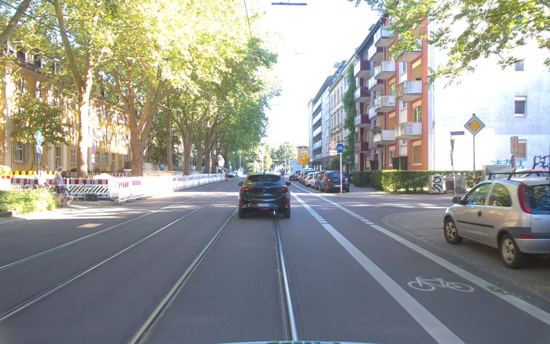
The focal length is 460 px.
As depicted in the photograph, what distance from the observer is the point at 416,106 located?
3354 cm

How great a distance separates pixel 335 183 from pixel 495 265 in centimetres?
2382

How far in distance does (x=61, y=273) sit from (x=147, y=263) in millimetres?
1288

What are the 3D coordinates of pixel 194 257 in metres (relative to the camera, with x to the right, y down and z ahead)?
(-1.50, 1.49, 8.23)

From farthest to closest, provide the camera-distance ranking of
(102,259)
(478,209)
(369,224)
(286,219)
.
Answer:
(286,219) > (369,224) > (478,209) > (102,259)

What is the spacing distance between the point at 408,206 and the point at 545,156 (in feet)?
56.6

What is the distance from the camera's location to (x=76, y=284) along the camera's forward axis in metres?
6.33

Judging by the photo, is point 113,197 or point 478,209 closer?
point 478,209

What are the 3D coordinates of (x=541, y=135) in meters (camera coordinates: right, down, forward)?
(17.67, -2.17, 31.16)

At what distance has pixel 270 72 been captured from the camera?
6807 cm

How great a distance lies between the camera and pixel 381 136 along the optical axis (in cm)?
3874

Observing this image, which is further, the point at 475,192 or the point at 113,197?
the point at 113,197

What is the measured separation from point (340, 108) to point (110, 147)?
33.3 metres

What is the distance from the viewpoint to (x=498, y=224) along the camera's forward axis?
8052 mm

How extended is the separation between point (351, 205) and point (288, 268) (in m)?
12.8

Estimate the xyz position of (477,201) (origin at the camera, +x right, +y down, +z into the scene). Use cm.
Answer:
(393, 61, 915)

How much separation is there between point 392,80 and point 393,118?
3081 mm

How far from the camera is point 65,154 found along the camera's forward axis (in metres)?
49.7

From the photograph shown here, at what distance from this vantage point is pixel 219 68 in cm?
2818

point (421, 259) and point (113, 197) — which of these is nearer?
point (421, 259)

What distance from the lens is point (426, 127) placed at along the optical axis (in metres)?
31.4

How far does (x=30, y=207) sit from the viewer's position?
1703cm

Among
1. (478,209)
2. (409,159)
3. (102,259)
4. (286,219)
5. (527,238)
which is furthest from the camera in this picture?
(409,159)
